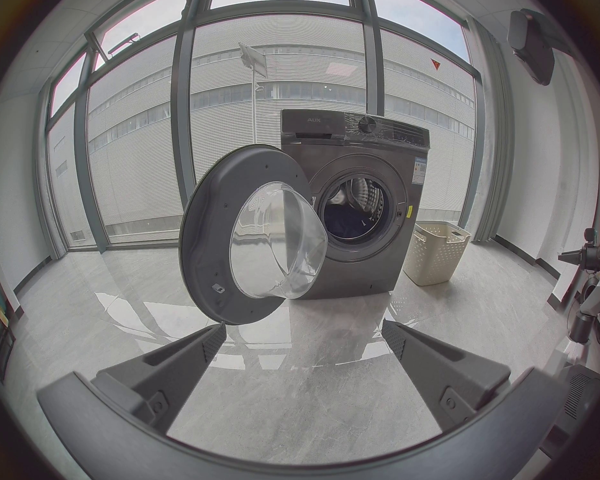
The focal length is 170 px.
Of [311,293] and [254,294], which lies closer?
[254,294]

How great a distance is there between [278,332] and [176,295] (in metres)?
0.663

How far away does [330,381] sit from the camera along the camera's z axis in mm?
467

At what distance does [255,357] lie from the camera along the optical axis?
553 millimetres

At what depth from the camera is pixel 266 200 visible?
0.346m

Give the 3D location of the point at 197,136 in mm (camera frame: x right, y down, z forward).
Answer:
(-814, -820, 1056)

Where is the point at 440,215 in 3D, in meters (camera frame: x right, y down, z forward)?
(1.603, -0.284, 1.544)

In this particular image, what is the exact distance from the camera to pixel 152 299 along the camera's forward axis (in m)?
0.761

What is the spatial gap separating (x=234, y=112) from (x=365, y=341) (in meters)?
1.638

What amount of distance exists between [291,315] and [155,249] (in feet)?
4.973

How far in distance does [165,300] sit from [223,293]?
844 mm

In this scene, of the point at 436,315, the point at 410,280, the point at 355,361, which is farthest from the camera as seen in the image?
the point at 410,280

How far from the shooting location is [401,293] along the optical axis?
0.845 meters

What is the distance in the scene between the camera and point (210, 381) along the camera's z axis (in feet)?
1.449

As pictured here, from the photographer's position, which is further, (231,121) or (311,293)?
(231,121)

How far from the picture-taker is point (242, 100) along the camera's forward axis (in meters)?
0.976

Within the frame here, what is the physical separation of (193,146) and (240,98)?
1.729ft

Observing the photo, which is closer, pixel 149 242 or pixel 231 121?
pixel 231 121

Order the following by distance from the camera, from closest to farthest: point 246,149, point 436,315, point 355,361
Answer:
point 246,149, point 355,361, point 436,315

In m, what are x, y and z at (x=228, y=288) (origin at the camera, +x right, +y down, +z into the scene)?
(-0.139, 0.096, 0.303)

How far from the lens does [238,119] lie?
1.039 m

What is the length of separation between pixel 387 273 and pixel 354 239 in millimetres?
263

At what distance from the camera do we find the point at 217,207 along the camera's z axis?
248 millimetres
